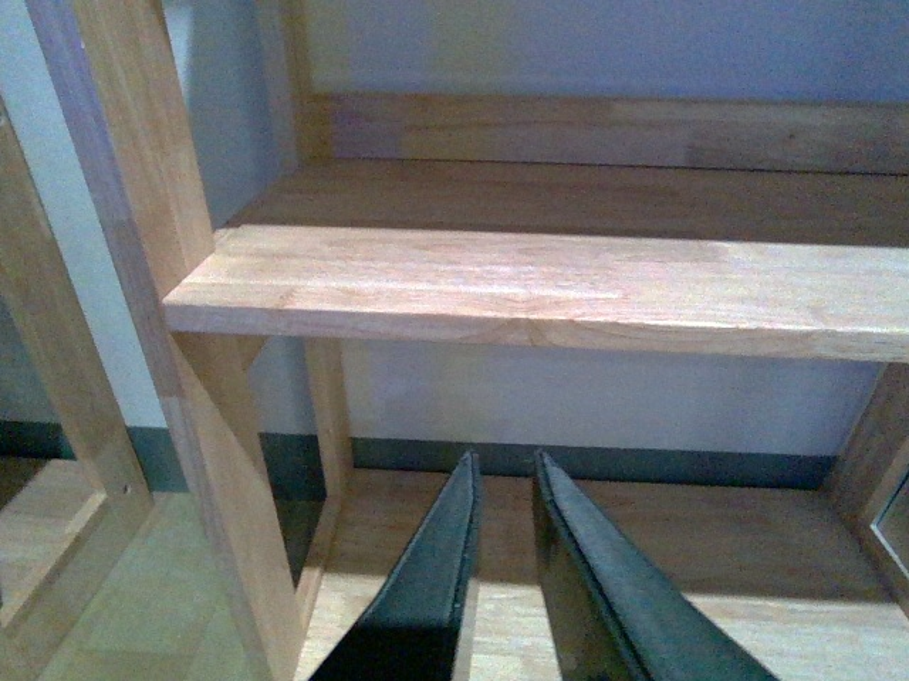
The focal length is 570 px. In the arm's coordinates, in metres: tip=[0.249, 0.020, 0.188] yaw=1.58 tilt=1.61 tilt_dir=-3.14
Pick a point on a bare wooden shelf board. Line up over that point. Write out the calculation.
Bare wooden shelf board: at (568, 291)
Spot straight below the gripper: (492, 675)
Offset right in the image ≈ 0.050 m
Offset up in the image ≈ 0.194 m
Image right, in the arm's axes = (cos(yaw), sin(yaw)) = (cos(1.58), sin(1.58)) = (-0.009, 1.000)
Image up, in the arm's axes = (-sin(yaw), cos(yaw)) = (-1.000, -0.009)
Move = offset right × image right + offset up × image up = 0.050 × (-0.009, 1.000) + 0.194 × (-1.000, -0.009) = (-0.194, 0.048) m
Goal = tip + move = (0.249, 0.020) + (-0.194, 0.048) = (0.055, 0.068) m
Length of the move = √((-0.194)² + 0.048²) = 0.200 m
Lined up before moving (within 0.02 m)? 0.200 ≥ 0.02, so no
